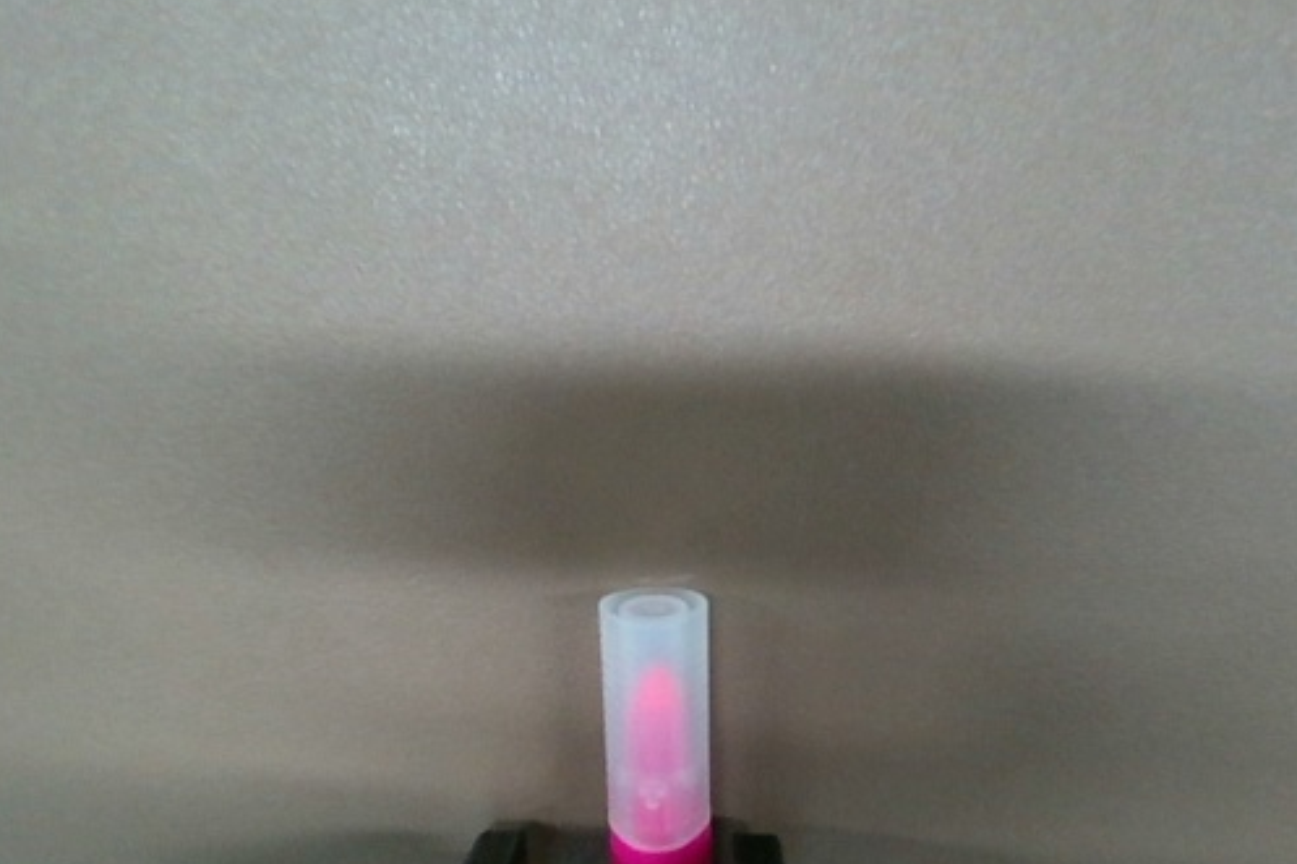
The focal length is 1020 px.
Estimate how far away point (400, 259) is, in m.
0.137
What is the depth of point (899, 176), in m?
0.135
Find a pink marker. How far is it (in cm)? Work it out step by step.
Location: (656, 630)
Edge pixels: (611, 860), (710, 857)
Size in the image = sqrt((710 - 611)^2 + (860 - 857)^2) = 99 px
Actual size ≈ 1.5 cm
Depth = focal length * actual size / size in the image = 1020 * 1.5 / 99 = 15.5 cm
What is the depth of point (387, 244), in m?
0.137
